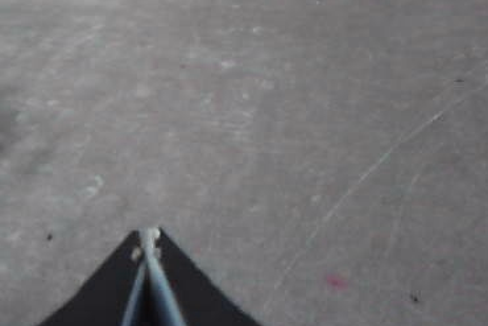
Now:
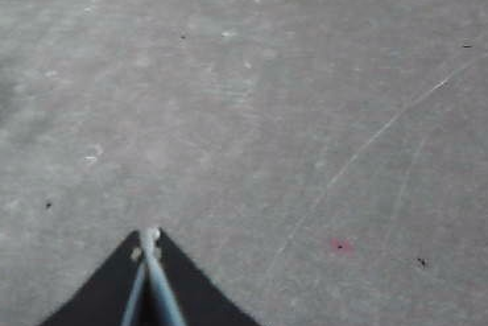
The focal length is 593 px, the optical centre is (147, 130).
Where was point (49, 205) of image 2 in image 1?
[50, 237]
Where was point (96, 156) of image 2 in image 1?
[97, 187]
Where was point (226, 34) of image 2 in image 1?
[225, 65]
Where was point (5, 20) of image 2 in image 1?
[8, 47]
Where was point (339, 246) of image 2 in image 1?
[334, 282]
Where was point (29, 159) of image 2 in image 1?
[31, 190]
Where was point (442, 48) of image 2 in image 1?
[435, 81]
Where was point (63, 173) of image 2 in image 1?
[64, 205]
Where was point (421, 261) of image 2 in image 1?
[413, 299]
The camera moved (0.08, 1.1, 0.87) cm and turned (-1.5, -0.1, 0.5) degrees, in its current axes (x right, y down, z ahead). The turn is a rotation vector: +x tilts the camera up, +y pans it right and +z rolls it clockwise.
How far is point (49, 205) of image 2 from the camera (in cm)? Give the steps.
In image 1: (50, 237)
Lens distortion: small
Corrected for the turn = (50, 237) rotated by (1.5, 0.1, -0.5) degrees = (52, 222)
Parallax in y = 222 - 205 = 17 px
Pixels from centre = 222 - 130 = 92 px
Depth = (focal length * move down - pixels from centre * move ahead) / parallax = (593 * 1.1 - 92 * 0.87) / 17 = (652.3 - 80.04) / 17 = 572.26 / 17 = 33.7 cm
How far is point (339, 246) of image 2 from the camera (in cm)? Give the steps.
In image 1: (334, 282)
Lens distortion: small
Corrected for the turn = (334, 282) rotated by (1.5, 0.1, -0.5) degrees = (335, 264)
Parallax in y = 264 - 246 = 18 px
Pixels from centre = 264 - 130 = 134 px
Depth = (focal length * move down - pixels from centre * move ahead) / parallax = (593 * 1.1 - 134 * 0.87) / 18 = (652.3 - 116.58) / 18 = 535.72 / 18 = 29.8 cm
